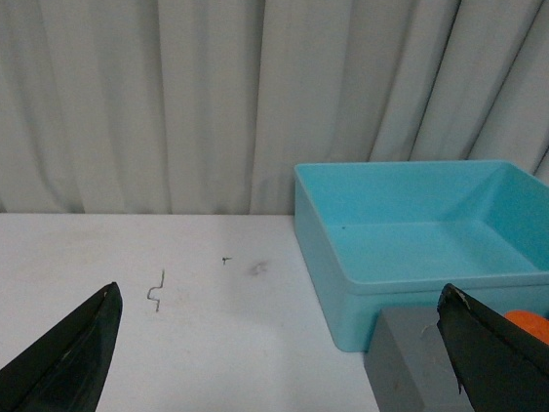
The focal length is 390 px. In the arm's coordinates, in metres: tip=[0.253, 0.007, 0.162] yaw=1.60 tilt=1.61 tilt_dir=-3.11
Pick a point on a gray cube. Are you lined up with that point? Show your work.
Gray cube: pixel (408, 381)
Where the gripper would land if it went straight down: below the picture
Gap right in the picture ≈ 0.125 m
Gap up in the picture ≈ 0.113 m
Picture right, in the arm's axes = (cos(yaw), sin(yaw)) = (cos(1.60), sin(1.60)) = (-0.029, 1.000)
Picture up, in the arm's axes = (-sin(yaw), cos(yaw)) = (-1.000, -0.029)
Move = gap right × picture right + gap up × picture up = 0.125 × (-0.029, 1.000) + 0.113 × (-1.000, -0.029) = (-0.117, 0.122) m
New position = tip + move = (0.253, 0.007) + (-0.117, 0.122) = (0.136, 0.129) m
Length of the move = √((-0.117)² + 0.122²) = 0.169 m
Lined up (within 0.02 m)? 0.169 ≥ 0.02, so no
